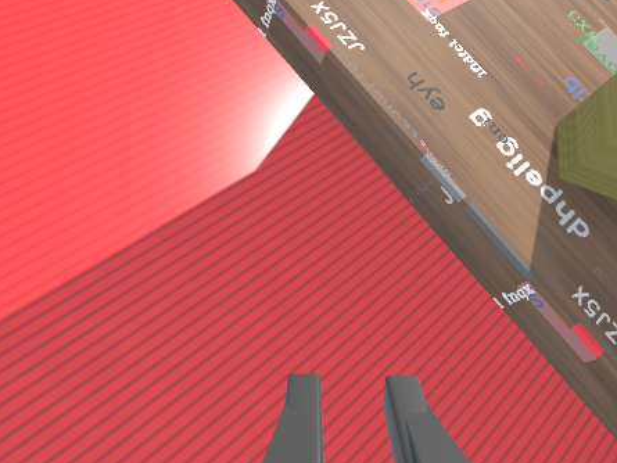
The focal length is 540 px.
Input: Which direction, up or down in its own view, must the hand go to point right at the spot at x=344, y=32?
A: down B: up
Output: B
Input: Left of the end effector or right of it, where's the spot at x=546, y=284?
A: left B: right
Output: B
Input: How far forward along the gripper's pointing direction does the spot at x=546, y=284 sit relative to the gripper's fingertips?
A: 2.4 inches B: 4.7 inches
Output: B
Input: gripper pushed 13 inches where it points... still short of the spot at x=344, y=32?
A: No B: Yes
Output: A
